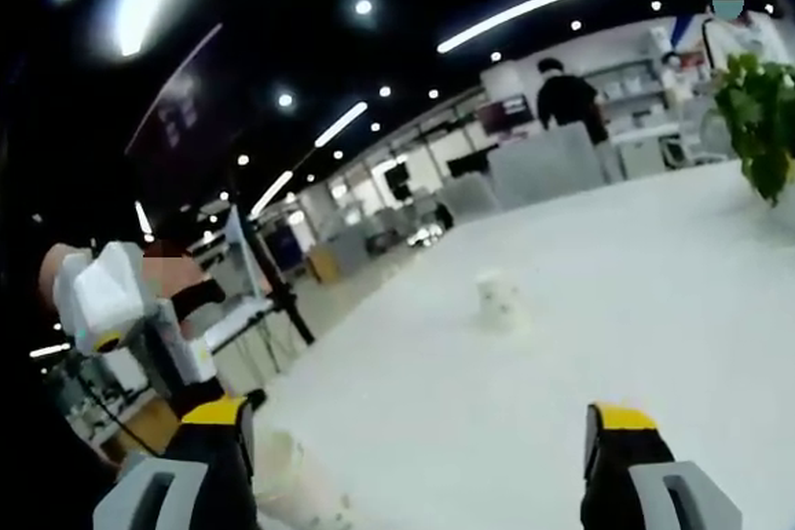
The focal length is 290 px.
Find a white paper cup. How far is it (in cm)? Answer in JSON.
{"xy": [501, 307], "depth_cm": 38.9}
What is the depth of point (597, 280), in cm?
40.1
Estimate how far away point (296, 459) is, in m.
0.183
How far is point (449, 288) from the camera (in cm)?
66.2
